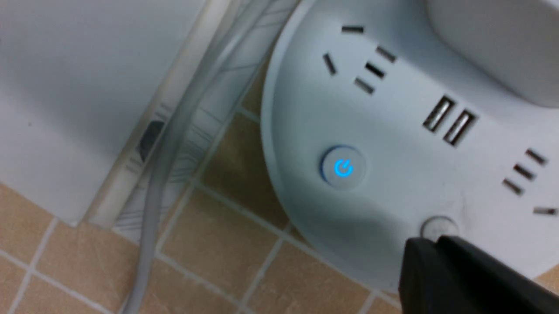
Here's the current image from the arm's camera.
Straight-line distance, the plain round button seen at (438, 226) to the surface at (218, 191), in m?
0.094m.
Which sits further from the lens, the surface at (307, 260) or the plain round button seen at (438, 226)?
The surface at (307, 260).
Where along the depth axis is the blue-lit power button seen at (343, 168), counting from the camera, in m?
0.142m.
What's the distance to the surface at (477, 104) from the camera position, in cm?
13.8cm.
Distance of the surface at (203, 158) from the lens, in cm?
17.8cm.
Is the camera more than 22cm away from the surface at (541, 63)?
No.
